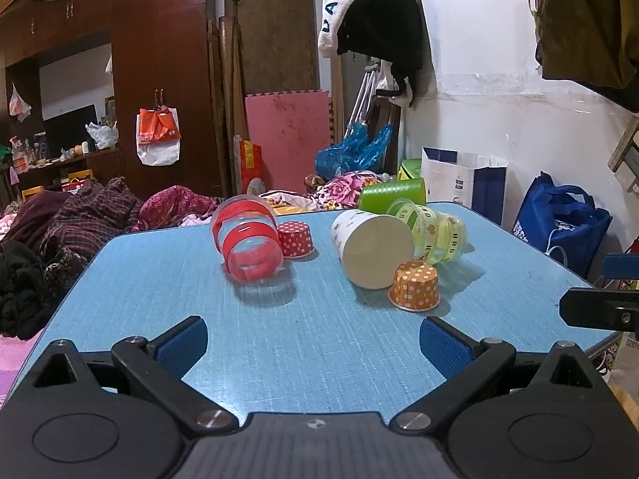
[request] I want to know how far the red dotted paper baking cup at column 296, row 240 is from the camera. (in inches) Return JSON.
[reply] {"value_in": 14.8}
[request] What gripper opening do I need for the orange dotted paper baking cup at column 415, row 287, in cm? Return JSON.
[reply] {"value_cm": 4.4}
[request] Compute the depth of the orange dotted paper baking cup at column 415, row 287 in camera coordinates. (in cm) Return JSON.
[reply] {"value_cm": 27.7}
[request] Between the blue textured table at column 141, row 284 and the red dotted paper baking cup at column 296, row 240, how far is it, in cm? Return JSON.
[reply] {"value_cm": 18.1}
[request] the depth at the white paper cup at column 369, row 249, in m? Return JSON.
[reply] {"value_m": 0.297}
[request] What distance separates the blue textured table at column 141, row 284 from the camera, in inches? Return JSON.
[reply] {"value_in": 13.2}
